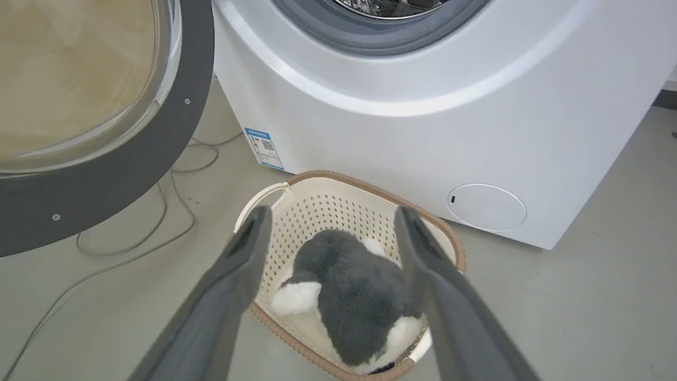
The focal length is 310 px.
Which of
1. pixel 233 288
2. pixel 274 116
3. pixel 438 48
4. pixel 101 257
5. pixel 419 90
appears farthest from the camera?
pixel 101 257

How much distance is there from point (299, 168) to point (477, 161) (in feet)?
1.180

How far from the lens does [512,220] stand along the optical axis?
1.566 feet

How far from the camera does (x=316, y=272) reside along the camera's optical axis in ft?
1.442

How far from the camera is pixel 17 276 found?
0.646 metres

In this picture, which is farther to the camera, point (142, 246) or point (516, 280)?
point (142, 246)

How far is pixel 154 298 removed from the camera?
0.567m

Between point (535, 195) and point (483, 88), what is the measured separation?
172 millimetres

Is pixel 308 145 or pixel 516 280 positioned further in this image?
pixel 308 145

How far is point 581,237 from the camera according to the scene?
530 mm

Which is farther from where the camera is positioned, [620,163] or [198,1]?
[620,163]

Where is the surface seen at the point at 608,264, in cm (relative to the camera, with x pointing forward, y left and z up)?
(49.3, -43.1, -11.8)

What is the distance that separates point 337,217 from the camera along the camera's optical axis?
1.847 feet

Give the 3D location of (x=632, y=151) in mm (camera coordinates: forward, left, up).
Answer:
(635, -601, 79)

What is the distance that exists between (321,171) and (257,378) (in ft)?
1.090

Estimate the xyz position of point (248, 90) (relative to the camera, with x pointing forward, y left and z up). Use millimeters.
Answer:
(554, 163, 180)

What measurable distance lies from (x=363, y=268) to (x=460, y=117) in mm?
229

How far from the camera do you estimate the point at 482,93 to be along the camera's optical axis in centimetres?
36.2

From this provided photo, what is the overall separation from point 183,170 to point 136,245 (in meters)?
0.237

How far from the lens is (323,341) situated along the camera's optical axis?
1.336 ft

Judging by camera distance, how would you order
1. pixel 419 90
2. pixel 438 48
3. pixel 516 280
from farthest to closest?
1. pixel 516 280
2. pixel 419 90
3. pixel 438 48

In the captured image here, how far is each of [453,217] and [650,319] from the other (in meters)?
0.303

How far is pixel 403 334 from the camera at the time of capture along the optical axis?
0.364 m
